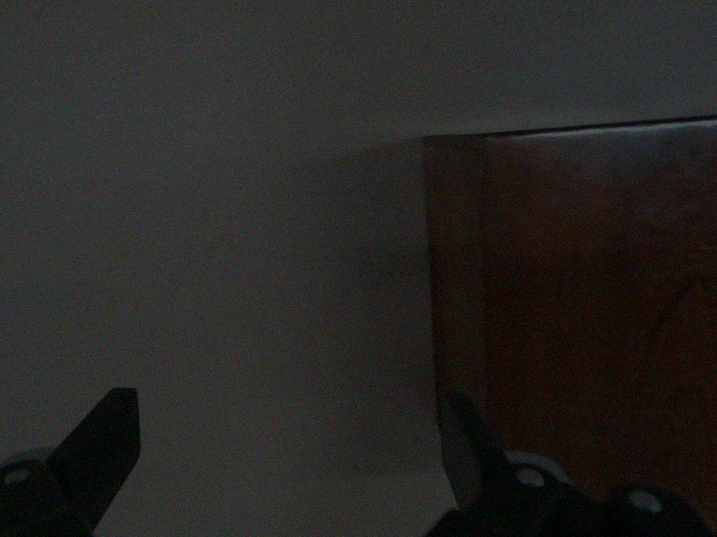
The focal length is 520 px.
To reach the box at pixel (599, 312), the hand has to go right.
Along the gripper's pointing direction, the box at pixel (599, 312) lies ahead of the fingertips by 0.216 m.
